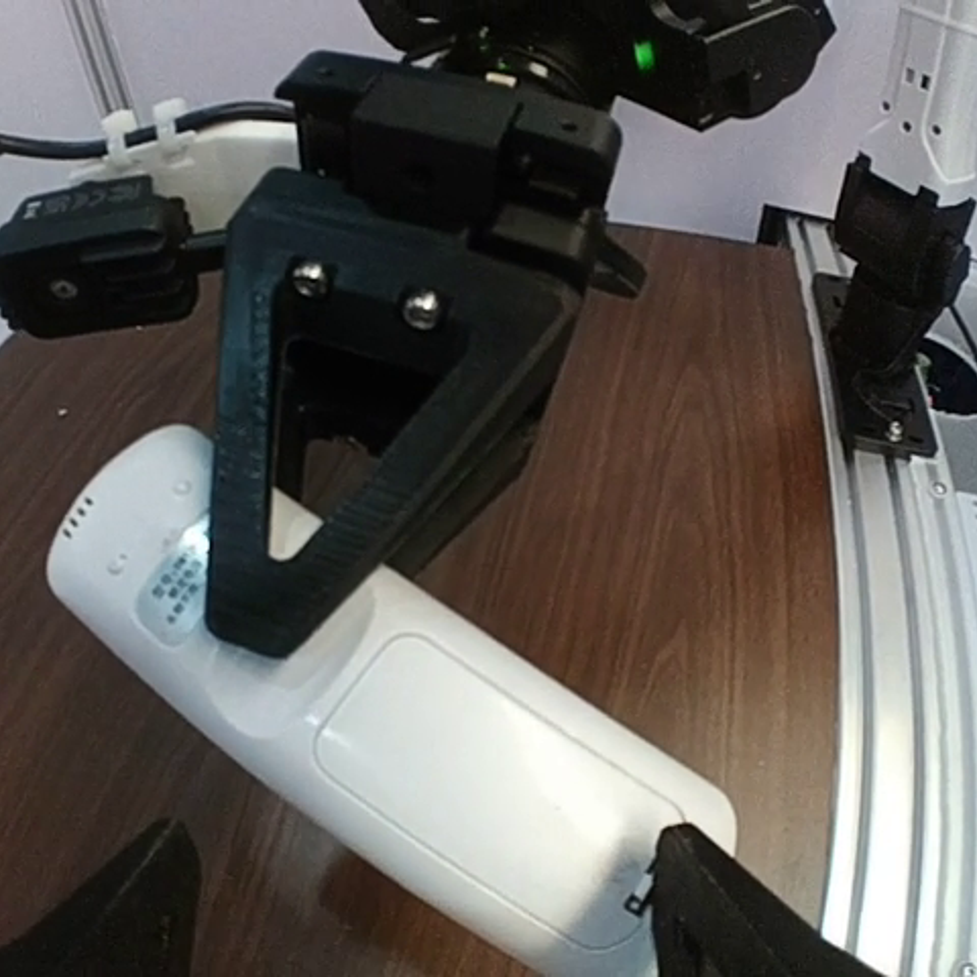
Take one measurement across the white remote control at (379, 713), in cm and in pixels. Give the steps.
Physical size ≈ 4.2 cm
Edge pixels: (309, 816), (451, 610)
Size in the image = √((451 − 309)² + (816 − 610)²) = 250 px
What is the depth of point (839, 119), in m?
0.465
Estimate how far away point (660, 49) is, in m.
0.156
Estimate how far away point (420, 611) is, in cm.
11.4
